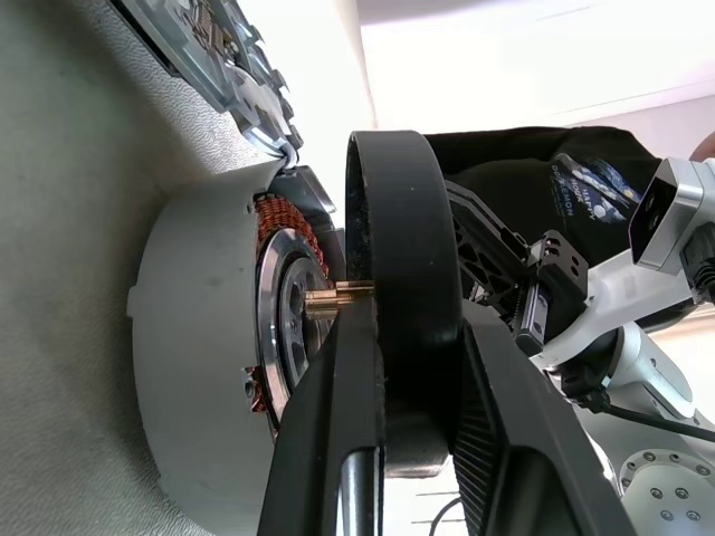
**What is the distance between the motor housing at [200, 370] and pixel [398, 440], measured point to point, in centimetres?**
I get 4.0 cm.

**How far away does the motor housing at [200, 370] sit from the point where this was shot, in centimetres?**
Roughly 8.5 cm.

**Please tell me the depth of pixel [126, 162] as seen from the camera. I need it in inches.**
Its depth is about 3.7 in.

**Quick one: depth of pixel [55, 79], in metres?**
The camera is 0.079 m from pixel [55, 79].

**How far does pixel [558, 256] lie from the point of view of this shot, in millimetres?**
Its depth is about 202 mm.

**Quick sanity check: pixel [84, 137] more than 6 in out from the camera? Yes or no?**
No.

